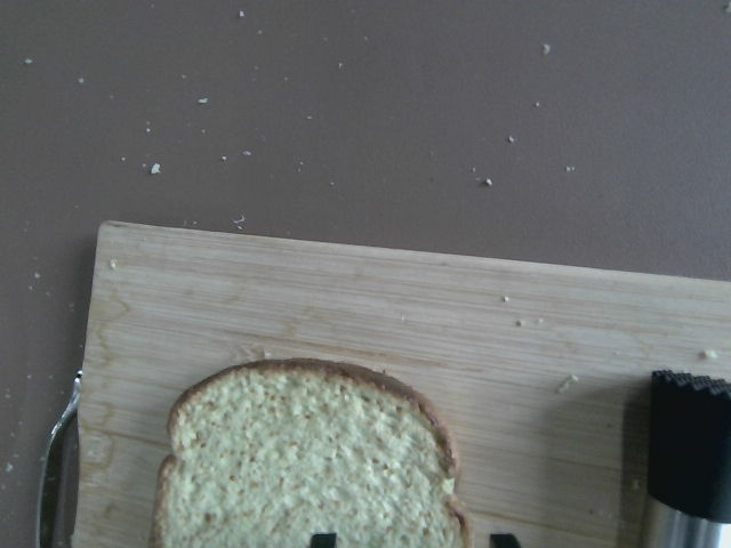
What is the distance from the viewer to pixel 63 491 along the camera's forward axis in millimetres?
235

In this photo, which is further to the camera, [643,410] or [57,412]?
[57,412]

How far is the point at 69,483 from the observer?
9.23 inches

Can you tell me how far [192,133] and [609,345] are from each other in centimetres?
18.7

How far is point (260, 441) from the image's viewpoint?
0.18 metres

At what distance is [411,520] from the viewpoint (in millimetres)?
173

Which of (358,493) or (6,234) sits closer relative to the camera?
(358,493)

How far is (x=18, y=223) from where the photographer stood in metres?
0.25

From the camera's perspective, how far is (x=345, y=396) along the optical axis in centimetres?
17.6

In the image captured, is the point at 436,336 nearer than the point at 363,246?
Yes

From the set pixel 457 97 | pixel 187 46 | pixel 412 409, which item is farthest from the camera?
pixel 187 46

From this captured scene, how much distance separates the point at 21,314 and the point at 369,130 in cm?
18.3

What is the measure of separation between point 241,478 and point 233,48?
0.17 meters

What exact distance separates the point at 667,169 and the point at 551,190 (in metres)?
0.04

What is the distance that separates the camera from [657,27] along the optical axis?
0.626 feet

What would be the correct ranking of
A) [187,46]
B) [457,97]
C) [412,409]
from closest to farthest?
[412,409]
[457,97]
[187,46]

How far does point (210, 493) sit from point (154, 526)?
0.98 inches

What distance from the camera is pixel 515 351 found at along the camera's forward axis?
0.18 metres

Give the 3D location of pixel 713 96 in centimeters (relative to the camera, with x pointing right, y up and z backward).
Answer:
(12.2, 6.2, -18.5)

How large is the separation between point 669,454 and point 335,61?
185 mm

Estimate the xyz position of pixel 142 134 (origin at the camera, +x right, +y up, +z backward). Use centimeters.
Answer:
(-10.1, 6.2, -23.6)

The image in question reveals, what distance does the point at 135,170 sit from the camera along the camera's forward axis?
236mm

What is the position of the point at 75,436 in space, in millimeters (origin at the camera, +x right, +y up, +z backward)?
(-128, -72, -231)
